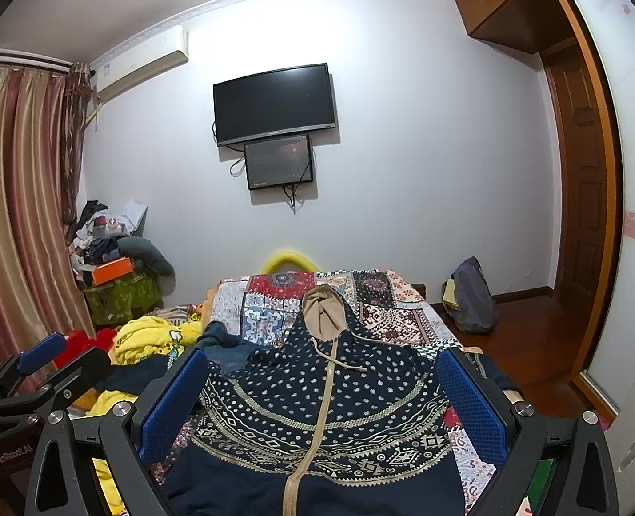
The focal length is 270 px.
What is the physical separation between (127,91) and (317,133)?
59.23 inches

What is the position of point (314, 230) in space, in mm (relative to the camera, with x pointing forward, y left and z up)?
(1623, 19, 161)

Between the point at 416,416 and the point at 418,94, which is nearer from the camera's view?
the point at 416,416

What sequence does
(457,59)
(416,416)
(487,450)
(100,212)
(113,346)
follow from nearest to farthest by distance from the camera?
1. (487,450)
2. (416,416)
3. (113,346)
4. (457,59)
5. (100,212)

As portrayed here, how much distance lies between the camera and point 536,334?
4.155ft

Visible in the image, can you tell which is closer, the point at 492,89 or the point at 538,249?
the point at 492,89

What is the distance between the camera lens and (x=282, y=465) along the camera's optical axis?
269 millimetres

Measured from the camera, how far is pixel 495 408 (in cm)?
6.3

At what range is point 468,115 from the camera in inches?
54.78

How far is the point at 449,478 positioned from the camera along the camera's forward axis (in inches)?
8.97

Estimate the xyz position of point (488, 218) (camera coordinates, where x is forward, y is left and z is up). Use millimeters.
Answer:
(1557, -1136, 276)

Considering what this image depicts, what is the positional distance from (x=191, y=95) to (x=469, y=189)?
188.0cm

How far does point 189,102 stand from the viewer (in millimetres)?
1424

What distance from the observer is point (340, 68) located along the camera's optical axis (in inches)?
53.48

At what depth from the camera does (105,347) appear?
59.8 cm

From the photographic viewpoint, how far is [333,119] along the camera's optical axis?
139.4 centimetres

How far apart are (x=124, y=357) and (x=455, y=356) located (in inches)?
30.94

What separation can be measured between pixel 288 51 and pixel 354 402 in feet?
5.89

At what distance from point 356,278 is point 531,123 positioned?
71.65 inches

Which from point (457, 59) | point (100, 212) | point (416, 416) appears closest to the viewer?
point (416, 416)

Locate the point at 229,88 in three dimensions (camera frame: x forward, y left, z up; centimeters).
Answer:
(134.9, 52.0, 101.7)

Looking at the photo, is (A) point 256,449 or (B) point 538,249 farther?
(B) point 538,249

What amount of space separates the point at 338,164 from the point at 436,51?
1068 mm
